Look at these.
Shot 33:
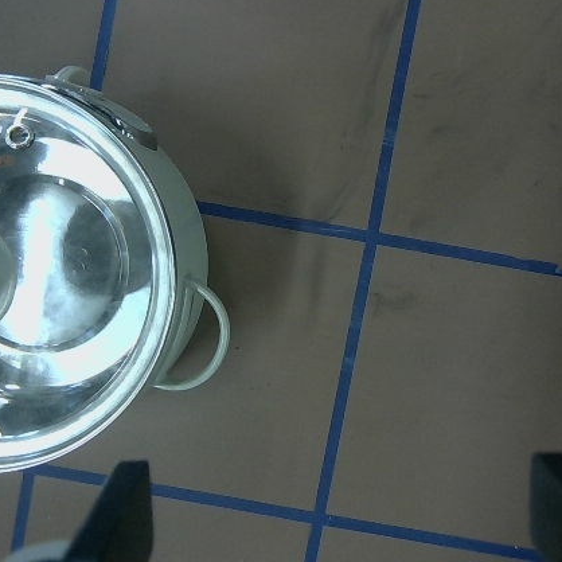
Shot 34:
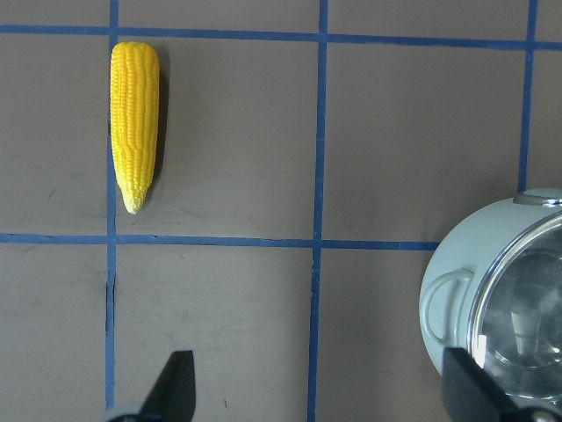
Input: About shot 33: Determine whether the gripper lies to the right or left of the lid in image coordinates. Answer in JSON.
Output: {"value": "right"}
